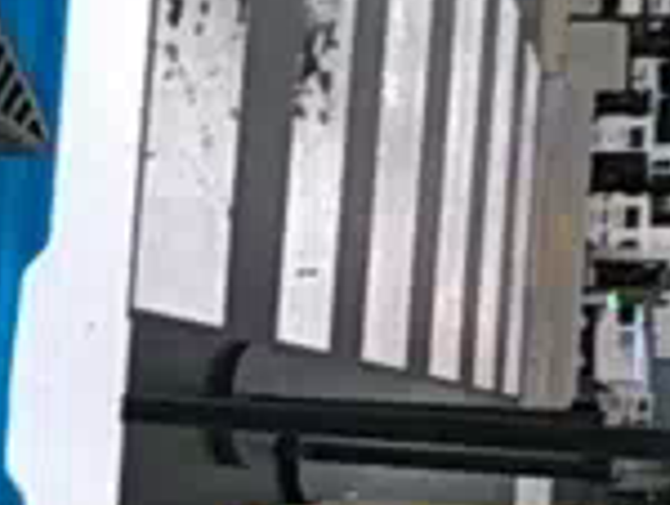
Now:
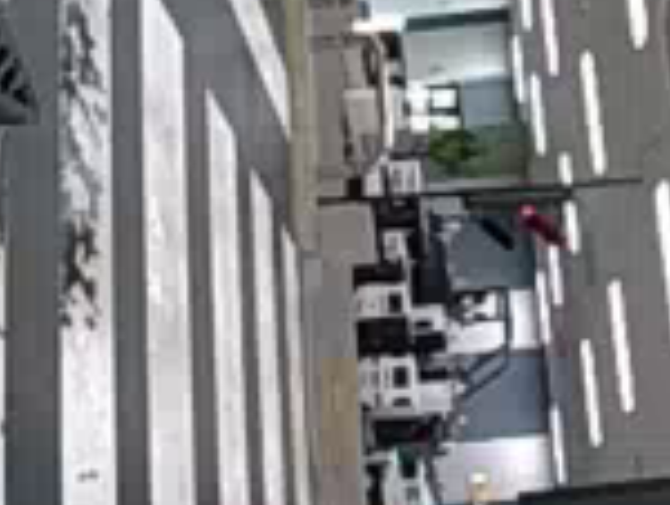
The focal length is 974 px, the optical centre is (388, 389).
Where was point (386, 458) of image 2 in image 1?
[603, 300]
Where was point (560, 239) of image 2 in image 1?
out of view
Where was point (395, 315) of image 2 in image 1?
[635, 150]
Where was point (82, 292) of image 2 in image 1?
[318, 84]
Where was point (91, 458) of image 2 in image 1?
[312, 255]
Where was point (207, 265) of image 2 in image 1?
[446, 73]
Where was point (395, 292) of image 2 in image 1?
[638, 126]
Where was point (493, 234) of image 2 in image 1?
out of view
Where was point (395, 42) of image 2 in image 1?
out of view
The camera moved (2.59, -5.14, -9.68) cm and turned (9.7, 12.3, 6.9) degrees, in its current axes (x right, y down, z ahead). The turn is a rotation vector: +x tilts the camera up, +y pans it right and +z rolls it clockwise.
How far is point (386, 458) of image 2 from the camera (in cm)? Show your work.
In image 1: (603, 300)
Lens distortion: small
Corrected for the turn = (603, 300) rotated by (-9.7, -12.3, -6.9) degrees = (388, 454)
Shift in y = 454 − 458 = -4 px, too small to triangulate
Depth by eye ≈ 764.3 cm
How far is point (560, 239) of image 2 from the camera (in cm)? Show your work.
In image 1: out of view, so can't triangulate
Depth by eye ≈ 740.5 cm
